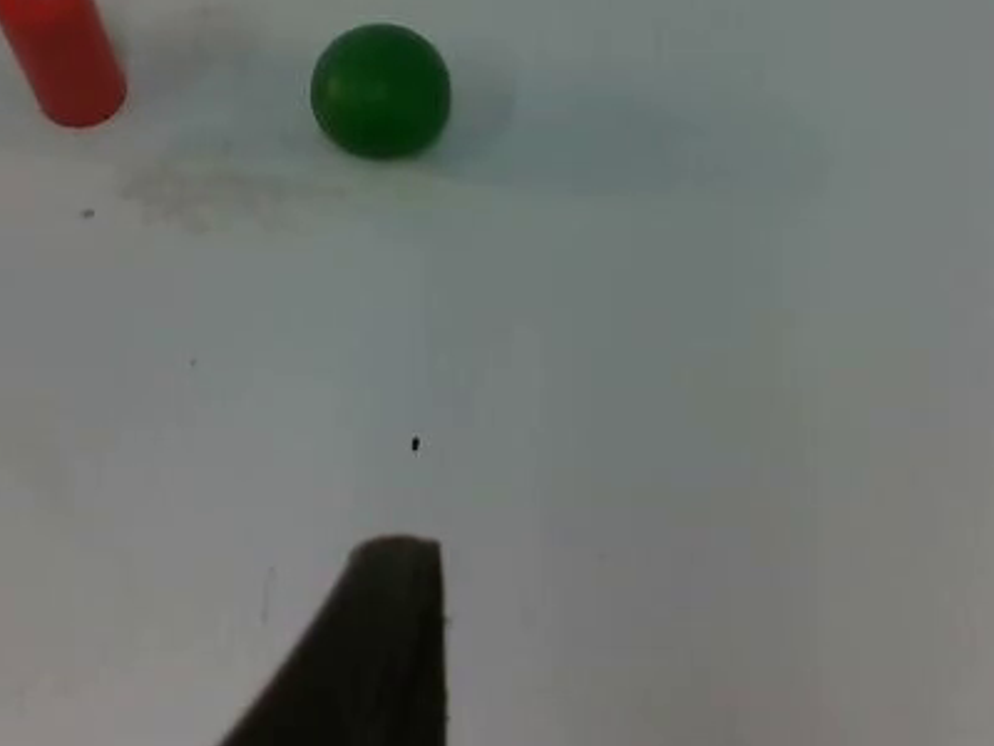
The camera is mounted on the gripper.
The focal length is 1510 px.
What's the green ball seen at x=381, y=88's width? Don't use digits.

four centimetres

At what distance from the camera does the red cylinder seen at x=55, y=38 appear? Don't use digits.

forty-five centimetres

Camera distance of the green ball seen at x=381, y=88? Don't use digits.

forty-six centimetres

